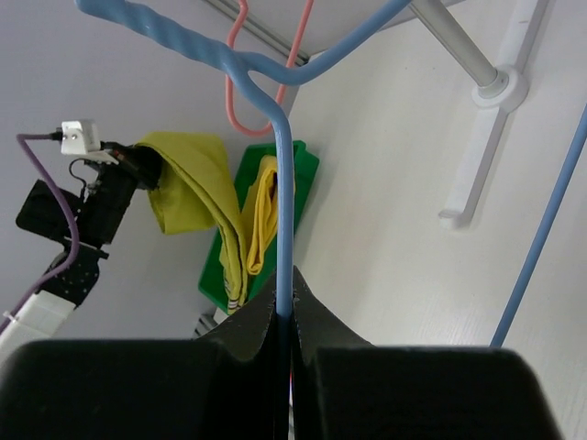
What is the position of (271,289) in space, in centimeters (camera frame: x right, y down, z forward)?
(-0.7, 2.1, 11.7)

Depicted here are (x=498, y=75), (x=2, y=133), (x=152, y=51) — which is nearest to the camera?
(x=498, y=75)

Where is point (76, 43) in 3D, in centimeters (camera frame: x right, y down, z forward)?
(-43.0, -35.6, 70.4)

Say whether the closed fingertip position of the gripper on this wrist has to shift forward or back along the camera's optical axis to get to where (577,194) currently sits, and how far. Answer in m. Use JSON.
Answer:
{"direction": "forward", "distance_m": 0.210}

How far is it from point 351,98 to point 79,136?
484 millimetres

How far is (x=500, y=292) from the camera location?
38.8cm

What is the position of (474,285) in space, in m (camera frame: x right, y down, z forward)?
(0.209, 0.072, 0.412)

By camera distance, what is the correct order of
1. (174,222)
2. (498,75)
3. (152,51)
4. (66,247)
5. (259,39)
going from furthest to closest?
(259,39) → (152,51) → (174,222) → (66,247) → (498,75)

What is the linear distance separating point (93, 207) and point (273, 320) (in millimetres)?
500

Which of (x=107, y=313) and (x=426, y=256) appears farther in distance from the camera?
(x=107, y=313)

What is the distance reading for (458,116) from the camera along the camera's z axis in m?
0.500

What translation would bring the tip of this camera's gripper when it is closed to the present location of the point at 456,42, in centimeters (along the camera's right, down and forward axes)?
(17.6, -21.1, 22.7)

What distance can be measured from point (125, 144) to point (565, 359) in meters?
0.823

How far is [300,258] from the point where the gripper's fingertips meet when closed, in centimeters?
53.8

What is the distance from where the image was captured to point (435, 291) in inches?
17.63

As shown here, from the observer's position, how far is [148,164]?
1.894 feet

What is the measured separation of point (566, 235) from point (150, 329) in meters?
0.849

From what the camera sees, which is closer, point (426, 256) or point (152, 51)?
point (426, 256)

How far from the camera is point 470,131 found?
1.571 ft

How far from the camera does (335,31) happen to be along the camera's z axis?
794 mm

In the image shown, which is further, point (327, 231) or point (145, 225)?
point (145, 225)

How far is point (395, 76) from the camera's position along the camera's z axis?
24.73 inches

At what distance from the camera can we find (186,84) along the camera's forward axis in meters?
0.825

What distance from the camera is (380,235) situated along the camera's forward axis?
548mm

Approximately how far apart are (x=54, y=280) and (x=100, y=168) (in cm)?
16.8

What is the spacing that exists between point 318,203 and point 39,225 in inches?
17.56

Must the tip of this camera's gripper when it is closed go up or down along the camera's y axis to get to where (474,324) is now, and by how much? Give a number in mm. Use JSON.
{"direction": "down", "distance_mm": 93}
